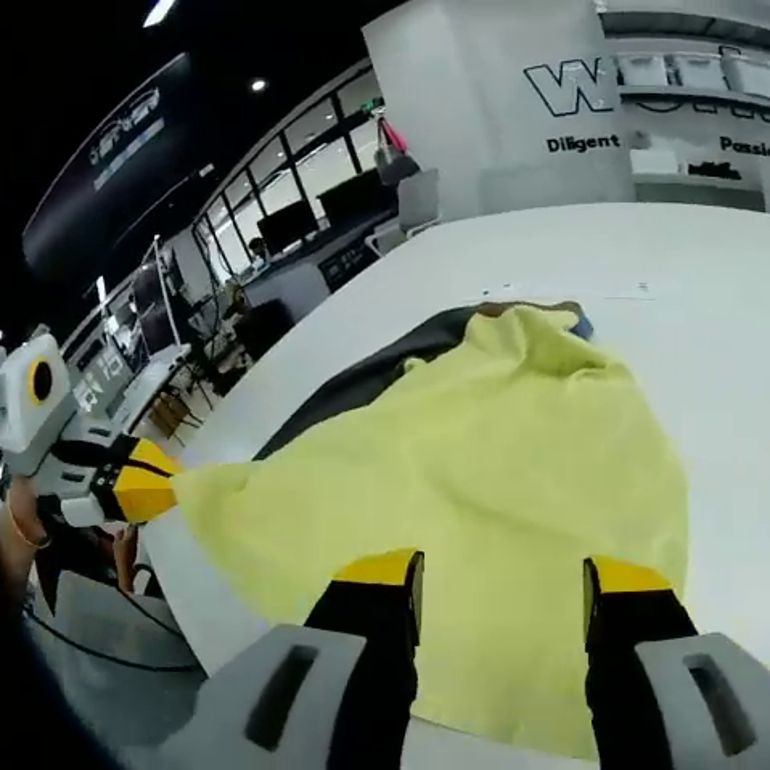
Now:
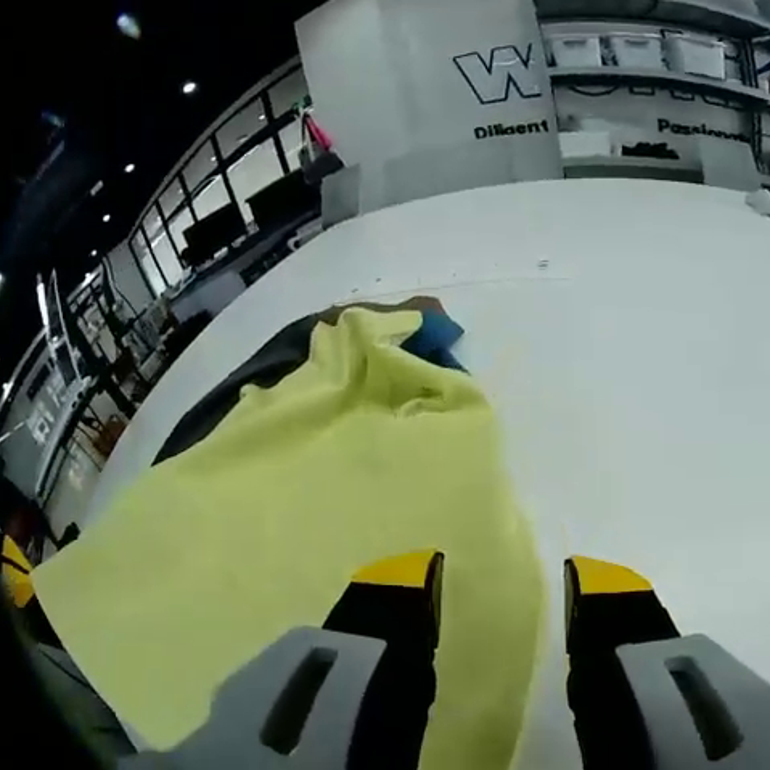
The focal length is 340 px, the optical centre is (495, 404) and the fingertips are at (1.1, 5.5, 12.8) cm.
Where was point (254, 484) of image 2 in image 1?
[442, 429]
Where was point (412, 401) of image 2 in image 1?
[579, 371]
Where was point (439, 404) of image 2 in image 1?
[602, 374]
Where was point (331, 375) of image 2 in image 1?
[503, 354]
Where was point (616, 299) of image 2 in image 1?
[699, 317]
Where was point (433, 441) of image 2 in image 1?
[601, 400]
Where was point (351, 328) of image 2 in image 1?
[523, 320]
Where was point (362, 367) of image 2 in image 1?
[532, 349]
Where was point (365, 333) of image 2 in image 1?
[543, 324]
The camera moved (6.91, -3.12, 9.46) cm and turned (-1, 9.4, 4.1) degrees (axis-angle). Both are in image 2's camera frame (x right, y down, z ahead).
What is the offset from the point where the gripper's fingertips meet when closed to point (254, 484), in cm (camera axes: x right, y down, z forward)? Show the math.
Same point in image 1: (442, 429)
Lens distortion: too large to triangulate
Estimated depth ~ 18.2 cm
Right of the camera ~ -16.2 cm
Down from the camera ~ 5.4 cm
From the fingertips = (right, down, depth) - fingertips = (-16.2, 5.4, 18.2) - (1.1, 5.5, 12.8) = (-17.3, -0.1, 5.4) cm
Between the fingers? no
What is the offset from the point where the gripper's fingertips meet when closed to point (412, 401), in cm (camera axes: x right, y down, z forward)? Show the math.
Same point in image 1: (579, 371)
Lens distortion: small
Without the rotation = (579, 371) rotated by (1, -9.4, -4.1) degrees = (519, 362)
Disparity in x = 519 - 412 = 107 px
Pixels from centre = 519 - 495 = 24 px
Depth = (focal length * move right - pixels from centre * move ahead) / disparity = (340 * 6.91 - 24 * 9.46) / 107 = (2349.4 - 227.04) / 107 = 2122.36 / 107 = 19.8 cm
Right of the camera ~ -5.0 cm
Down from the camera ~ -0.2 cm
From the fingertips = (right, down, depth) - fingertips = (-5.0, -0.2, 19.8) - (1.1, 5.5, 12.8) = (-6.1, -5.7, 7.0) cm
Between the fingers? no
